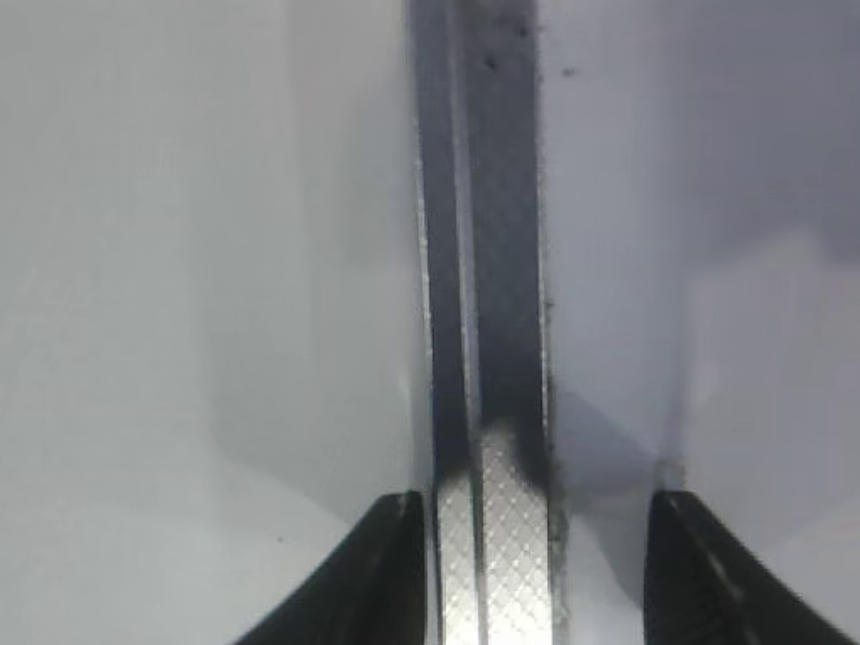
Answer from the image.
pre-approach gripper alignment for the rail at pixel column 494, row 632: left by 0.006 meters and down by 0.010 meters
